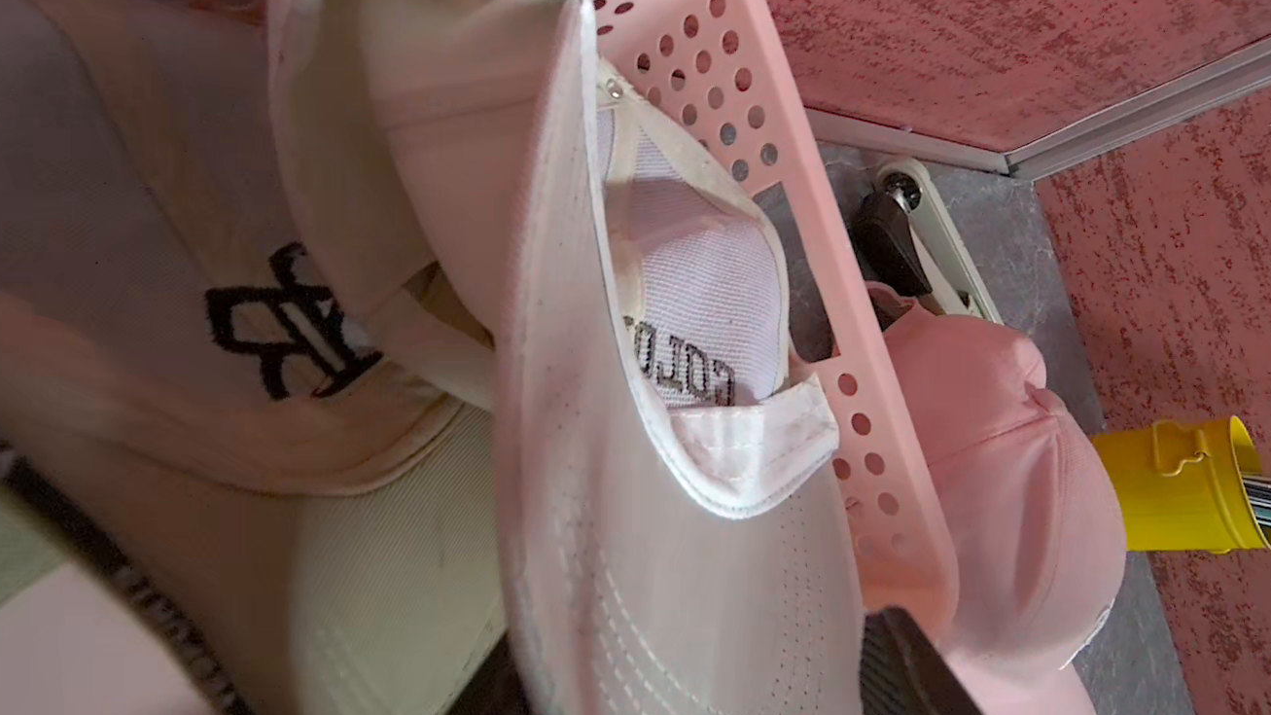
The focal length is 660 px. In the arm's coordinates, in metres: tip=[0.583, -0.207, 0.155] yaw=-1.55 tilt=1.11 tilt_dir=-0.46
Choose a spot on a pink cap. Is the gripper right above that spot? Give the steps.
Pink cap: at (1019, 476)
Going straight down, the gripper lands at: (449, 629)
Offset right in the image ≈ 0.218 m
Offset up in the image ≈ 0.052 m
Image right, in the arm's axes = (cos(yaw), sin(yaw)) = (cos(-1.55), sin(-1.55)) = (0.021, -1.000)
Image up, in the arm's axes = (-sin(yaw), cos(yaw)) = (1.000, 0.021)
Move = offset right * image right + offset up * image up = 0.218 * (0.021, -1.000) + 0.052 * (1.000, 0.021) = (0.057, -0.217) m
Target = tip + move = (0.583, -0.207) + (0.057, -0.217) = (0.640, -0.424) m
Distance to move = sqrt(0.057^2 + (-0.217)^2) = 0.224 m
Lined up (within 0.02 m)? 0.224 >= 0.02, so no
